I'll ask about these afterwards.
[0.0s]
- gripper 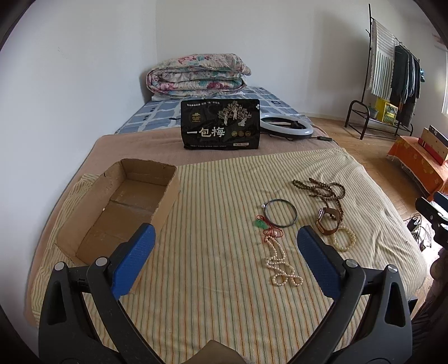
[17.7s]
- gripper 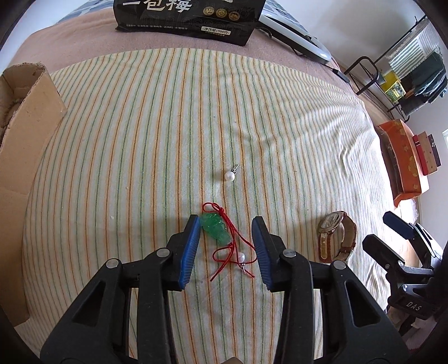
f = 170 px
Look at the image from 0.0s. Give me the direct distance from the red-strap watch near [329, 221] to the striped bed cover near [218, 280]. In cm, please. Approximately 25.0 centimetres.
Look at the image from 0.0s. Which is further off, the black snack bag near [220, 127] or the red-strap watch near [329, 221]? The black snack bag.
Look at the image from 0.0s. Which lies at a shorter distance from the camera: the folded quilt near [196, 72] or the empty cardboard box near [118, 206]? The empty cardboard box.
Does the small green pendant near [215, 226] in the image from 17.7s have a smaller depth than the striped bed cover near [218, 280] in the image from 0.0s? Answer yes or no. Yes.
